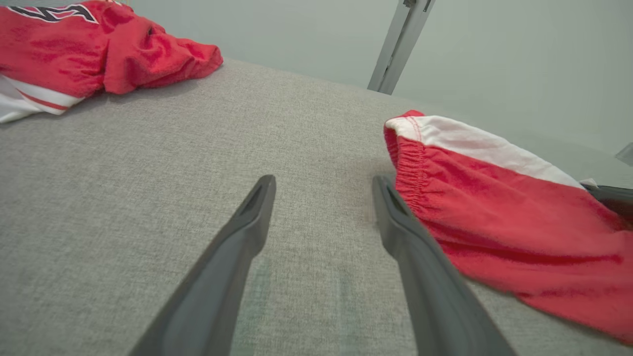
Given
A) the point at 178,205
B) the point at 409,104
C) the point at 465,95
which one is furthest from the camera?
the point at 465,95

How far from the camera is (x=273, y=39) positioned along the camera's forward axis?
592 millimetres

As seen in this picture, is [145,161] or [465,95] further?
[465,95]

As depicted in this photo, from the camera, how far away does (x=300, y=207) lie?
17.0cm

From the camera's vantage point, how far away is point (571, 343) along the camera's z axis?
0.466ft

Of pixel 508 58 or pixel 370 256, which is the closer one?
pixel 370 256

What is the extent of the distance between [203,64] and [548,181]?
364mm

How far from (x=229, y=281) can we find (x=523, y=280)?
185mm

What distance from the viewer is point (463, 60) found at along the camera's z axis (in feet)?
2.041

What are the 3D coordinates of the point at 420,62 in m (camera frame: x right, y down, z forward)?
(0.276, -0.286, 0.628)

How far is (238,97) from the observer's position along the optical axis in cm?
25.8

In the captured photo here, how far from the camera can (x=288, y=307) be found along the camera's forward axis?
0.126 m

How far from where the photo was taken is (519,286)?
15.0cm

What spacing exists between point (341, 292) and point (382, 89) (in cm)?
64.6

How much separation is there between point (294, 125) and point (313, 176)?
0.070 m

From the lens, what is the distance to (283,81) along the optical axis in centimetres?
31.9

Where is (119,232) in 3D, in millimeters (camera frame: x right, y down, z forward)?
(-112, 36, 133)

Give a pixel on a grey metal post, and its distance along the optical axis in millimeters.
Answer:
(400,44), 601 millimeters
